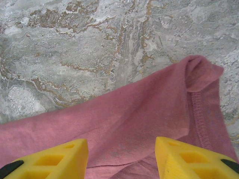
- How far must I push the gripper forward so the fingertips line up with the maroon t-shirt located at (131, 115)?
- About 5.3 cm along the axis.
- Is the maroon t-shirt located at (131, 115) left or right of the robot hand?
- My answer: right.
